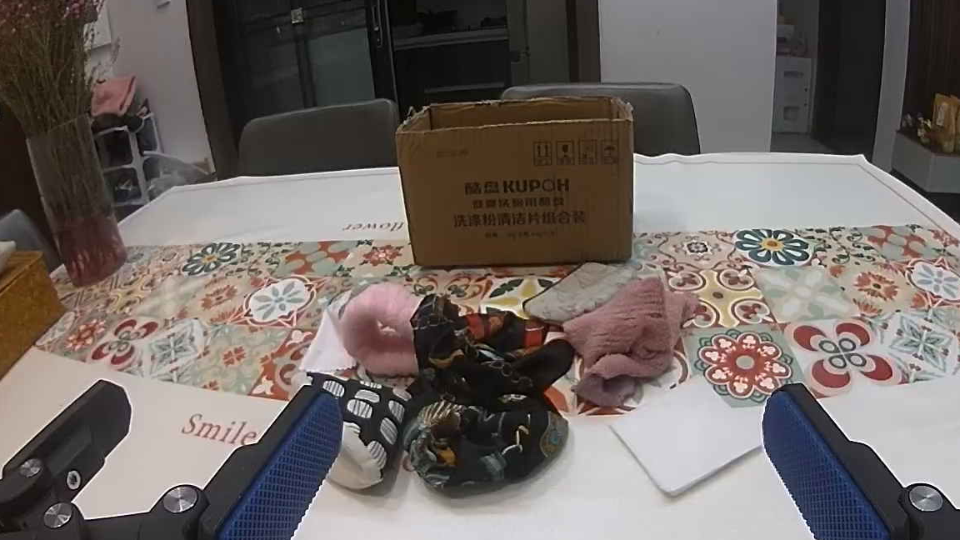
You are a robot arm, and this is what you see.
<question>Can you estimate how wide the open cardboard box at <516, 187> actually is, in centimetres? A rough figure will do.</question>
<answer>Around 23 cm.</answer>
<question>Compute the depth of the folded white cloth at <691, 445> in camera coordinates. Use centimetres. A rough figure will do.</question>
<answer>Around 31 cm.</answer>
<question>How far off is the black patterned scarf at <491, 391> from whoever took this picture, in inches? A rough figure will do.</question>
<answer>Around 13 in.</answer>
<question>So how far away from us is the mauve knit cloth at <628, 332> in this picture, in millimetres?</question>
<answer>Around 367 mm.</answer>
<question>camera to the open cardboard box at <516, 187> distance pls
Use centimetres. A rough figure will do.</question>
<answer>Around 50 cm.</answer>
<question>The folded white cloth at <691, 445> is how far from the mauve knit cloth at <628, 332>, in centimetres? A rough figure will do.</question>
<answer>Around 10 cm.</answer>
